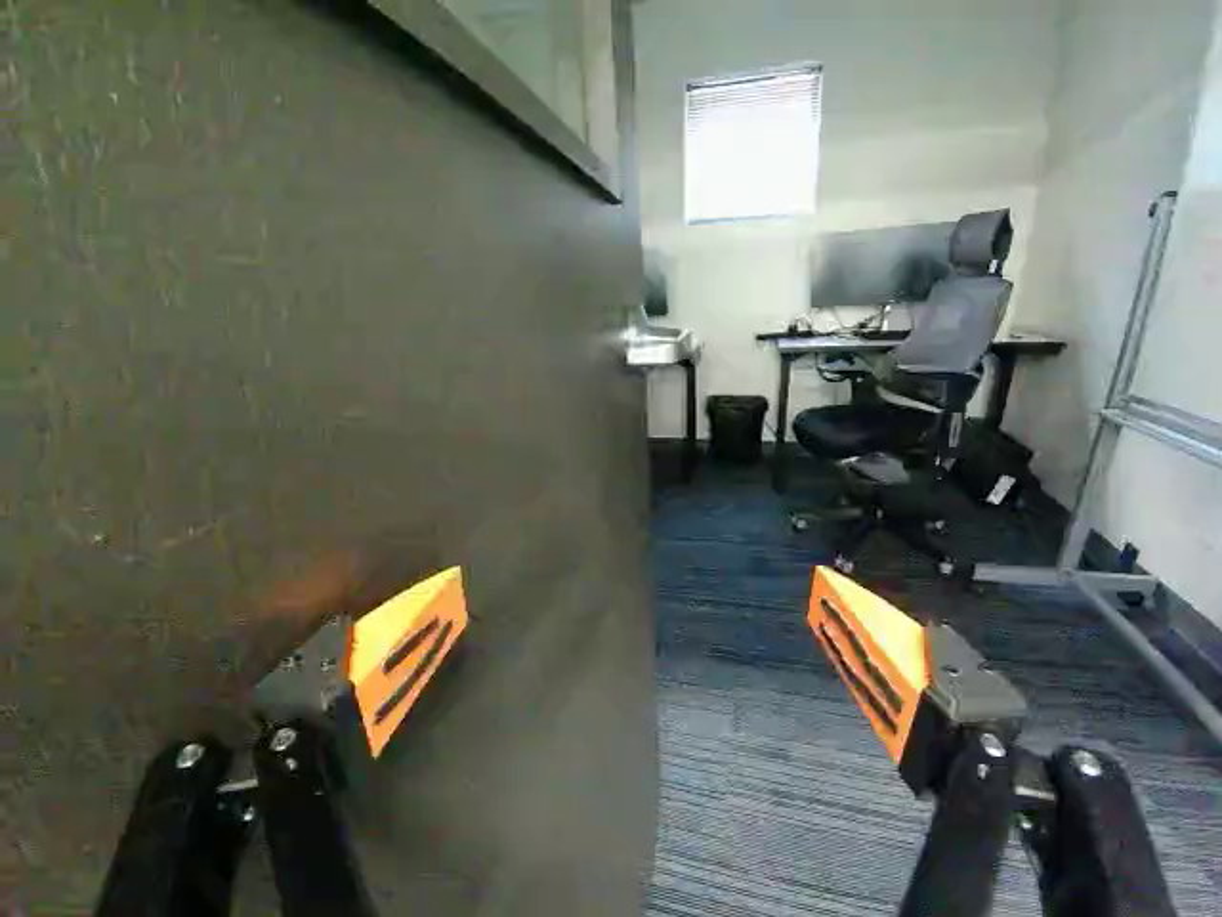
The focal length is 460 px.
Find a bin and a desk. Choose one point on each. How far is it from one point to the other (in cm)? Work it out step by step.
Bin: pixel (737, 428), depth: about 279.5 cm
Desk: pixel (1030, 346), depth: about 207.9 cm
Gap across the image: about 123.0 cm
Depth gap = 279.5 - 207.9 = 71.6 cm
Straight-line distance = sqrt(gap across the image^2 + depth gap^2) = sqrt(123.0^2 + 71.6^2) = 142.3 cm
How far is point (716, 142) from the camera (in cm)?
250.0
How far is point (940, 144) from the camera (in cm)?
225.8
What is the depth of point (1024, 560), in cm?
174.3
